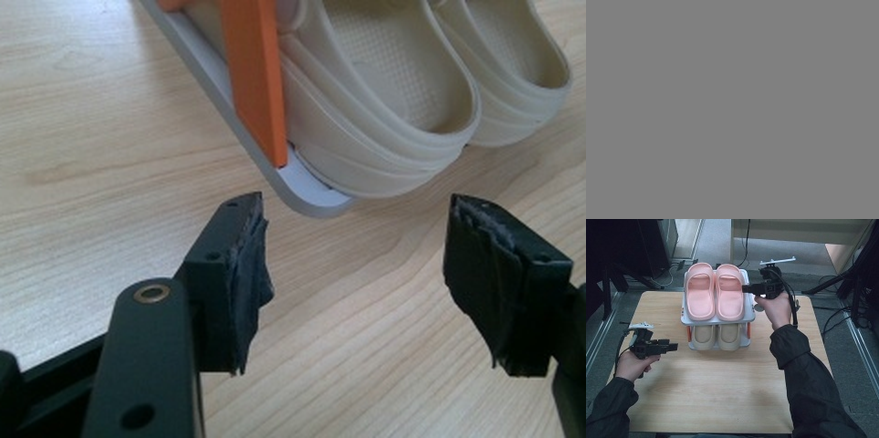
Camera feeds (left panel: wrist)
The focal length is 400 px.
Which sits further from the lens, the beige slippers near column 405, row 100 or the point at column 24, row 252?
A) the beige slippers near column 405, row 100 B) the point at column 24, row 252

A) the beige slippers near column 405, row 100

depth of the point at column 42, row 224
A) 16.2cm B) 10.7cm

A) 16.2cm

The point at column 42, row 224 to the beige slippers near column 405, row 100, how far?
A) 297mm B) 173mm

B) 173mm

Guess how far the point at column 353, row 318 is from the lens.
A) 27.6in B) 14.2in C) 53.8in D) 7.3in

D) 7.3in

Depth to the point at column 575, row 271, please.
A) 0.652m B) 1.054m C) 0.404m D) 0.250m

D) 0.250m

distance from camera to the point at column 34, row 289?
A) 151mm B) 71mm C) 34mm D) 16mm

A) 151mm

